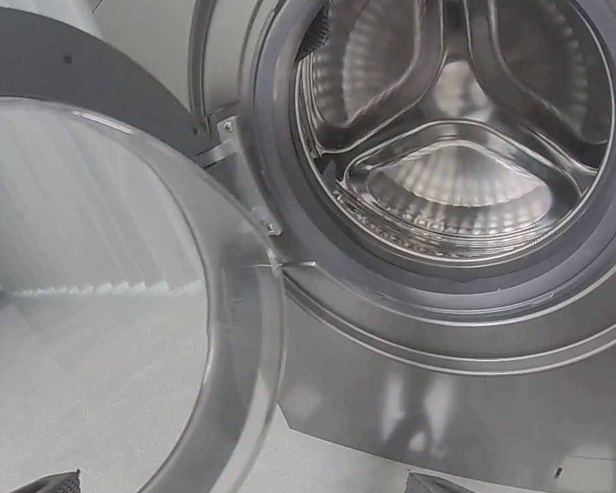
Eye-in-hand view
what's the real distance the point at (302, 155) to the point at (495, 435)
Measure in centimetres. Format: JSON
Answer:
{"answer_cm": 39}
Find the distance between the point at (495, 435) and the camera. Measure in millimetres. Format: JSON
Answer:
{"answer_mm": 365}
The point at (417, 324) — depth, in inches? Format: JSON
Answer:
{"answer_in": 14}
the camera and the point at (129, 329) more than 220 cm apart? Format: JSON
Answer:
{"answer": false}
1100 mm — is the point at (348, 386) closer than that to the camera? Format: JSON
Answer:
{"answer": true}
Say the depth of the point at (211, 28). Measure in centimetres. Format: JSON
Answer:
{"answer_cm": 29}
